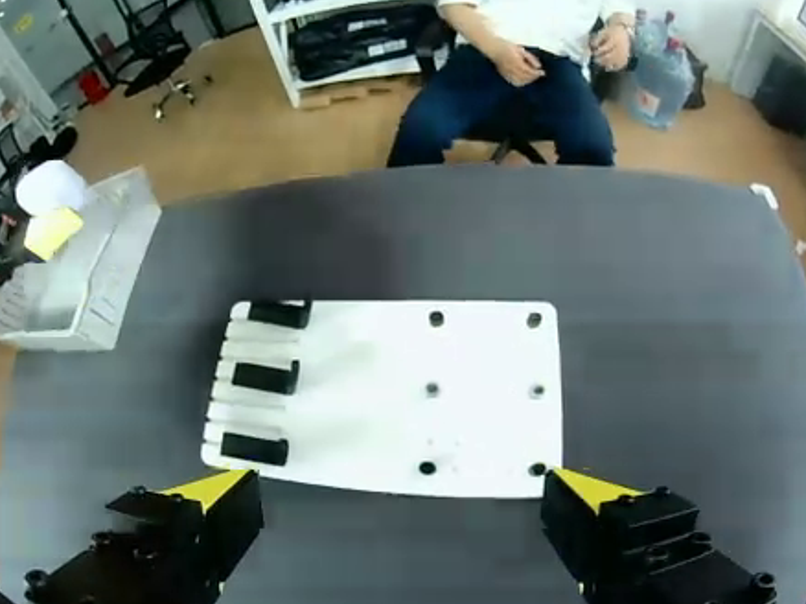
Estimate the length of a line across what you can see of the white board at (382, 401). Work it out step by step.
True size ≈ 15.5 cm
Endpoints: (381, 490), (385, 302)
Size in the image = √((385 − 381)² + (490 − 302)²) = 188 px
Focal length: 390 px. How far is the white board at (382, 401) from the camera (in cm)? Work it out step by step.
Depth = focal length × true size / size in the image = 390 × 15.5 / 188 = 32.2 cm
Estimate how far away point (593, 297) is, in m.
0.322
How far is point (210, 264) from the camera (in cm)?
39.1
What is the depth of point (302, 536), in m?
0.272
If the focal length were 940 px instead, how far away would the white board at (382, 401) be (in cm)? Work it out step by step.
Depth = focal length × true size / size in the image = 940 × 15.5 / 188 = 77.5 cm
